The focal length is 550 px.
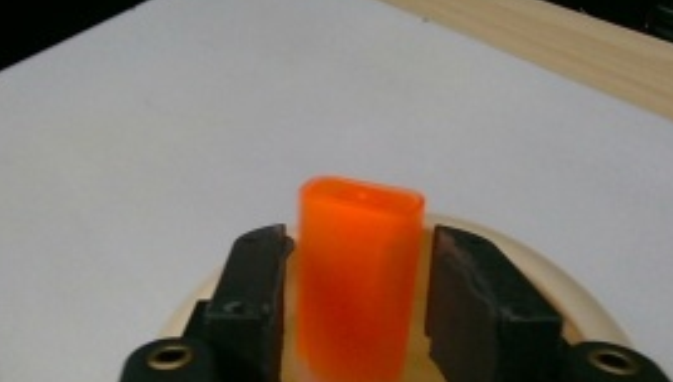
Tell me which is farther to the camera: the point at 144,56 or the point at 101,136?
the point at 144,56

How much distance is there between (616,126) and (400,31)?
0.150m

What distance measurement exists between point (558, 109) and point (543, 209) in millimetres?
73

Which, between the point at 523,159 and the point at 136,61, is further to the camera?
the point at 136,61

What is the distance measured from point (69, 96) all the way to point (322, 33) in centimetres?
17.8

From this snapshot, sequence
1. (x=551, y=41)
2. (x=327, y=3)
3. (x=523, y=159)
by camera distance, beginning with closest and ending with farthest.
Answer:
(x=523, y=159), (x=551, y=41), (x=327, y=3)

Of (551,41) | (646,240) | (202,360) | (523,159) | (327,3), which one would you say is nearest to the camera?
(202,360)

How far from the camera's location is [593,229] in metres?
0.235

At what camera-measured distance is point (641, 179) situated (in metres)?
0.252

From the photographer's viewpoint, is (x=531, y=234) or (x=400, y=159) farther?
(x=400, y=159)

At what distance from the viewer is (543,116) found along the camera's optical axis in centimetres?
29.0

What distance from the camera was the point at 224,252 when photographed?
0.250 metres

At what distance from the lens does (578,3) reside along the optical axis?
4.305 feet

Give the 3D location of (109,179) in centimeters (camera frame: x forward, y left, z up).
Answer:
(29.8, 12.7, 0.6)

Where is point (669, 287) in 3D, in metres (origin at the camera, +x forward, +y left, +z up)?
(0.212, -0.126, -0.037)

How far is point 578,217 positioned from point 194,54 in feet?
0.887

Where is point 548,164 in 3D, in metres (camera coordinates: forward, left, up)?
(0.265, -0.100, 0.012)

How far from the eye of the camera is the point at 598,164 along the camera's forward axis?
0.261 m

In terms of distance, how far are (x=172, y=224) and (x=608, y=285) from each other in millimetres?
195

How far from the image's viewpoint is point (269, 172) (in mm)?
286

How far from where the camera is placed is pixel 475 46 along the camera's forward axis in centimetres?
34.5

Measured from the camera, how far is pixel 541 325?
0.069m

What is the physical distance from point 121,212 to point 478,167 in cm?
18.2
